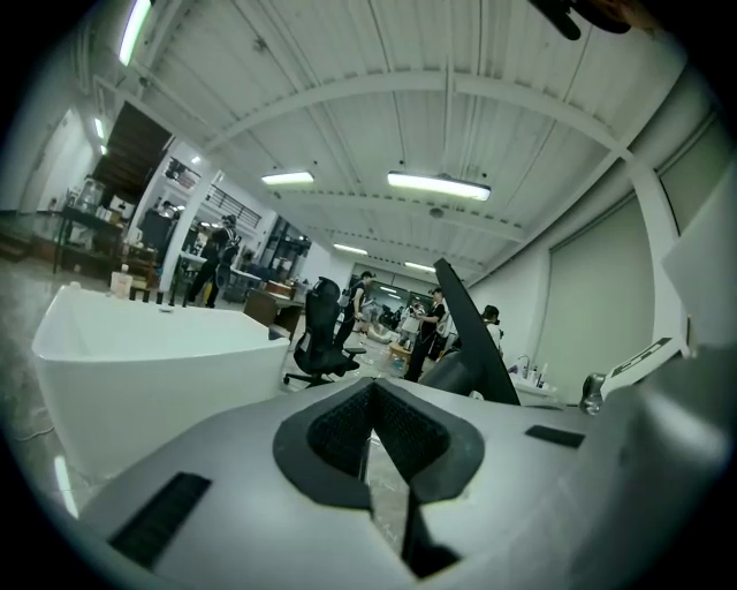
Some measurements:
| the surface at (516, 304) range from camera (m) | 2.30 |
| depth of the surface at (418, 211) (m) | 2.70 |
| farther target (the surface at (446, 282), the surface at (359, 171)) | surface at (359, 171) |
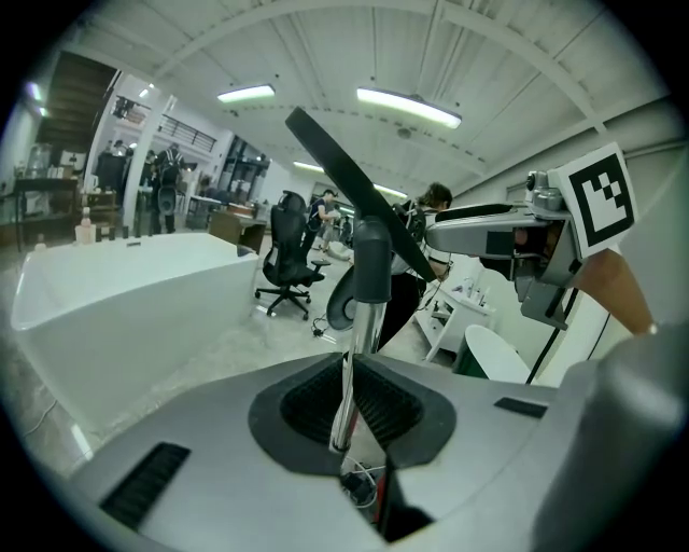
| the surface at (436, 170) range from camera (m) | 2.83 |
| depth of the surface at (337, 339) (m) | 1.53 |
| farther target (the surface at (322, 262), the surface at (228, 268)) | surface at (322, 262) |
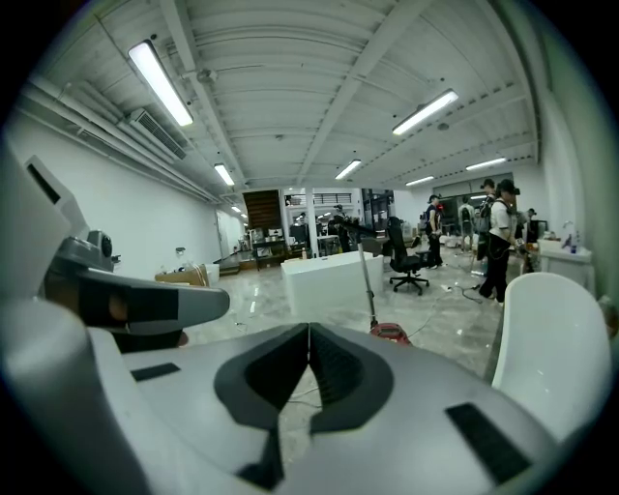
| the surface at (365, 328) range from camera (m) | 1.36 |
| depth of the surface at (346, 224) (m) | 1.03 |
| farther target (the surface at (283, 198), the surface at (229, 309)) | surface at (283, 198) |
